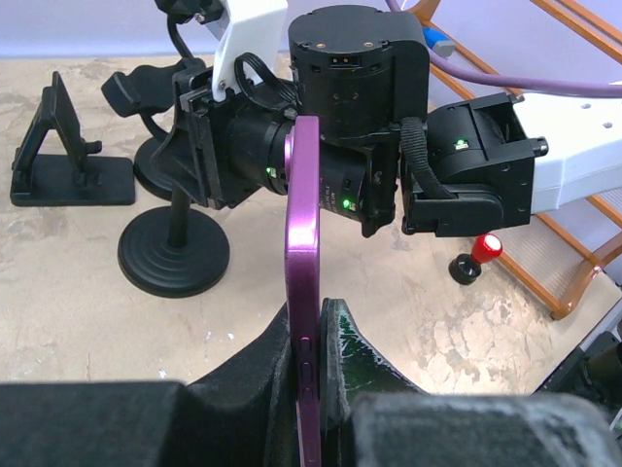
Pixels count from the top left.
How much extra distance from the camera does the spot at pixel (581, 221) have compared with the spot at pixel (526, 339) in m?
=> 0.162 m.
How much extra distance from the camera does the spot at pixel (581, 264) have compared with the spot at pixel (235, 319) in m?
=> 0.225 m.
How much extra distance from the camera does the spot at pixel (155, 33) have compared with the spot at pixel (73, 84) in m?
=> 0.099 m.
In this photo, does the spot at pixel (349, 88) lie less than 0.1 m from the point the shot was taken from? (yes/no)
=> No.
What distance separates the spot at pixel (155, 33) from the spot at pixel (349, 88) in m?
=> 0.597 m.
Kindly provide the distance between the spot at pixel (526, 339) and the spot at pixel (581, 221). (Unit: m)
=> 0.297 m.
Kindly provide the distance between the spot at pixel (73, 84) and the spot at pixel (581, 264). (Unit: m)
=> 0.809 m.
